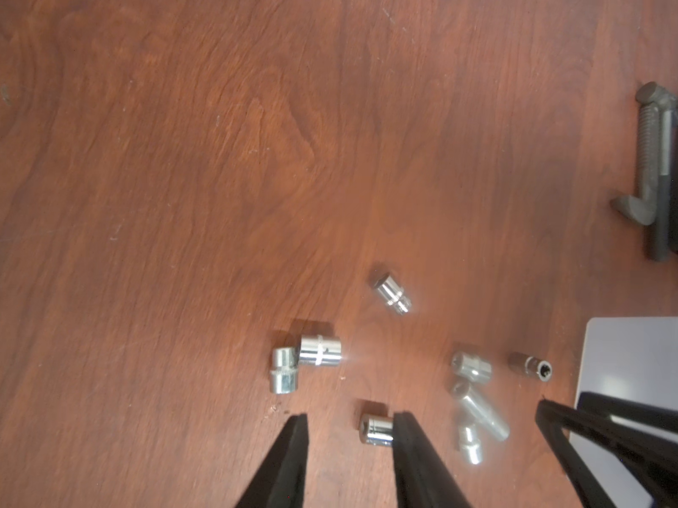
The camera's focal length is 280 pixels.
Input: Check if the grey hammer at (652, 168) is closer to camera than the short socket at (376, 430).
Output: No.
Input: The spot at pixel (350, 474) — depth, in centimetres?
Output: 18.2
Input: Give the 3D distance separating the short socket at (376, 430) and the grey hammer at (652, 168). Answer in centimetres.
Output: 35.7
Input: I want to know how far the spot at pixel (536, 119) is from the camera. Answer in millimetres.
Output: 248
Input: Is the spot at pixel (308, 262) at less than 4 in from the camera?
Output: No.
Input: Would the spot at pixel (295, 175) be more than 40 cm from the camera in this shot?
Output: No.
